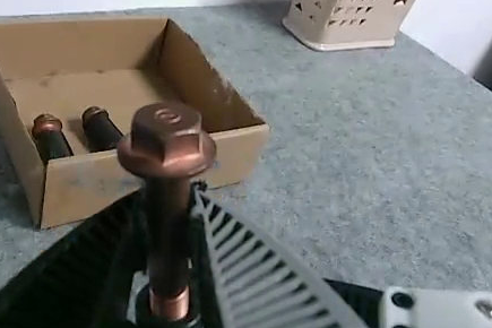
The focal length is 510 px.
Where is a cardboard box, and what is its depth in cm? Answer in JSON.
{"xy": [119, 66], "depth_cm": 44.8}
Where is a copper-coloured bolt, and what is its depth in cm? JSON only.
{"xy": [166, 150], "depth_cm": 10.8}
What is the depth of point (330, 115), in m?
0.49
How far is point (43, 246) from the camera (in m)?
0.29
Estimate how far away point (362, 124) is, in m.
0.49
